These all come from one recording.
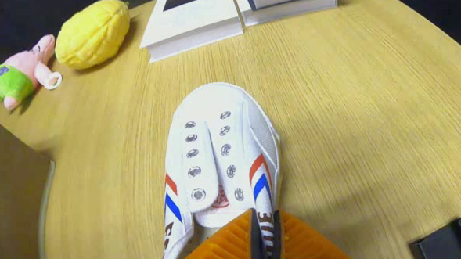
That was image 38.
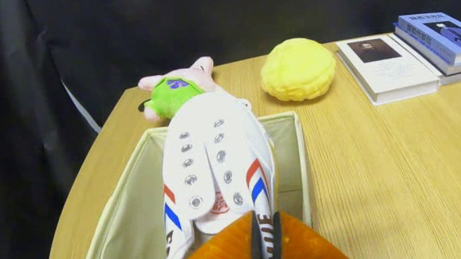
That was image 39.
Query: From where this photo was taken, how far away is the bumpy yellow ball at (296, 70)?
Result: Approximately 452 millimetres.
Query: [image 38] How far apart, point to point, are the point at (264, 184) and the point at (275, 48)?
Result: Around 228 millimetres.
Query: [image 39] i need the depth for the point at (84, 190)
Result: Depth: 507 millimetres.
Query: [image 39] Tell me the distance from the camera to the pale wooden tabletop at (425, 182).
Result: The depth is 282 millimetres.
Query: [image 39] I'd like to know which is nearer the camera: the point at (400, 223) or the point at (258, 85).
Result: Closer: the point at (400, 223)
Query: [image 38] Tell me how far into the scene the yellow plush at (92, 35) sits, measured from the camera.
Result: The yellow plush at (92, 35) sits about 377 millimetres away.
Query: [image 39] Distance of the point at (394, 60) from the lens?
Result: Around 472 millimetres.
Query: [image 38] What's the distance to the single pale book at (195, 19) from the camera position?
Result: Maybe 360 millimetres.
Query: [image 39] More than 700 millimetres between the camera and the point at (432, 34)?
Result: No.
